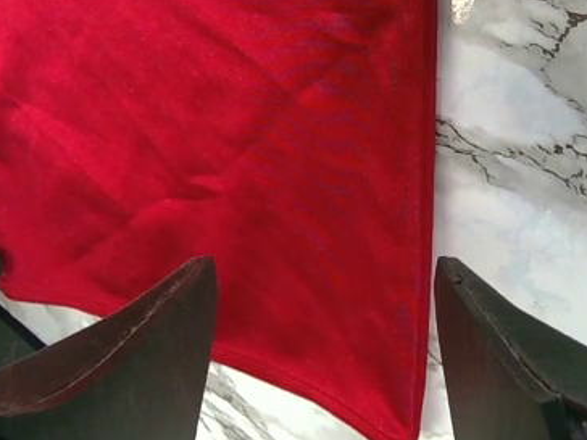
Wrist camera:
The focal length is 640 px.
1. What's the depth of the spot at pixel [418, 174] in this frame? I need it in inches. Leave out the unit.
7
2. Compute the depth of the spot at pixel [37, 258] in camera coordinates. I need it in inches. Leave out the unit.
13
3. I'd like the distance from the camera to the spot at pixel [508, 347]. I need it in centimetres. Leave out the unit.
9
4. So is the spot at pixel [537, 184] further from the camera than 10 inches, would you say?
Nope.
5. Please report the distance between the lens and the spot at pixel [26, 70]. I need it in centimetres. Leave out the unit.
26
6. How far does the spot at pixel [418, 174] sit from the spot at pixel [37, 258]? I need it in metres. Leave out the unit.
0.22
